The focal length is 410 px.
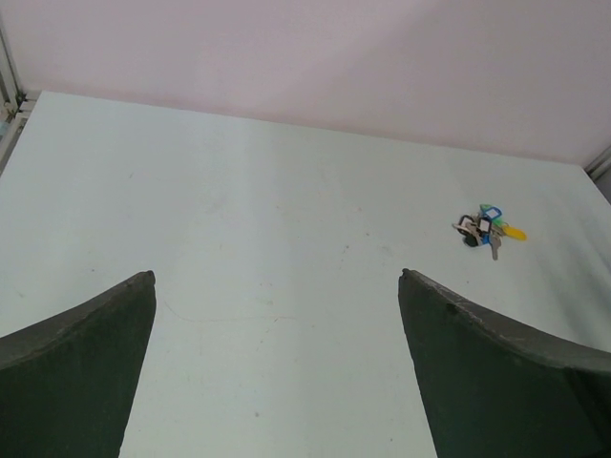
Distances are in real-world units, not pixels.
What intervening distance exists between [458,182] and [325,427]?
0.528 meters

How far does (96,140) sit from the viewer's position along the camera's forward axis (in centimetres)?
60.8

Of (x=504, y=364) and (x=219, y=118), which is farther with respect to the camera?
(x=219, y=118)

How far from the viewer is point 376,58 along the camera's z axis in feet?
2.255

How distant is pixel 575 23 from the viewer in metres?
0.683

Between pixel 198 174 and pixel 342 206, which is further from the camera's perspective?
pixel 342 206

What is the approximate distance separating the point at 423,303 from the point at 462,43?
68.5 cm

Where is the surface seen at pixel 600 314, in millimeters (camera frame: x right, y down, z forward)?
(465, 135, 673)

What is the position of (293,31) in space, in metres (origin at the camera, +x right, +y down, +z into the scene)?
(-0.019, -0.305, 0.632)

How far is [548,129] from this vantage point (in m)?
0.860

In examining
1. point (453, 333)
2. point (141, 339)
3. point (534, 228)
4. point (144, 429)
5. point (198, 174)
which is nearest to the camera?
point (453, 333)

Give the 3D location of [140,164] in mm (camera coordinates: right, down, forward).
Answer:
(-249, -97, 604)

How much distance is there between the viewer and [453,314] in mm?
105

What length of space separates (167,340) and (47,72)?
0.487m

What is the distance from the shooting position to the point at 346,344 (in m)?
0.516

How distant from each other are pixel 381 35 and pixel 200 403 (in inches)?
23.20

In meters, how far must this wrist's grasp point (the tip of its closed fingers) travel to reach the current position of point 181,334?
0.358

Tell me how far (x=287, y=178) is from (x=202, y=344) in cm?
31.0

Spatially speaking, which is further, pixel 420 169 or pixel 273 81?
pixel 420 169

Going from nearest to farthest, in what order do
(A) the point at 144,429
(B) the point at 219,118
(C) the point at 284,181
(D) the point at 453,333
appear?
(D) the point at 453,333
(A) the point at 144,429
(C) the point at 284,181
(B) the point at 219,118

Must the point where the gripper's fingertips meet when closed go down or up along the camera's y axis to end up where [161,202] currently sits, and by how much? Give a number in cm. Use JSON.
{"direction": "up", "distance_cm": 5.6}

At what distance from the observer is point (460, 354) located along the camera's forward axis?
0.101 m

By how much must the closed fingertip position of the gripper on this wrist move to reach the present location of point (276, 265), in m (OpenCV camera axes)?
(-0.030, 0.031, 0.411)

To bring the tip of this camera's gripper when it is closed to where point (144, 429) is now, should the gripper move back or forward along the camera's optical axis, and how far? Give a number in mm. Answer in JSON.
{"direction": "forward", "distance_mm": 247}

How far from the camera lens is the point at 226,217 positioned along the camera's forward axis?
58.8 centimetres

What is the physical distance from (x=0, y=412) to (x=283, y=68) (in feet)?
2.236

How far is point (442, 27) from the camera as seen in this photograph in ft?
2.158
